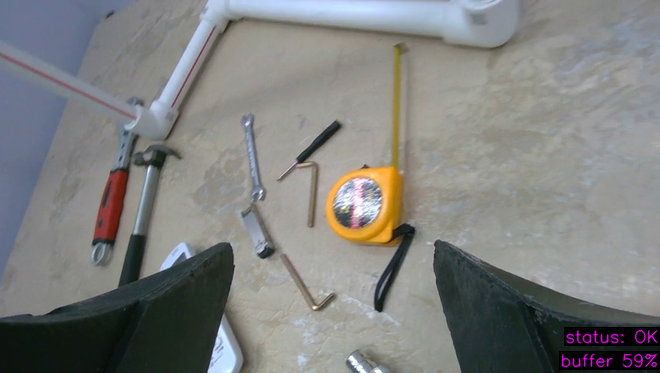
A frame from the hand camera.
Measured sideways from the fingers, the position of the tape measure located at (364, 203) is 0.02 m right.
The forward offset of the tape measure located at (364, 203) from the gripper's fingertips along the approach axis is 0.08 m.
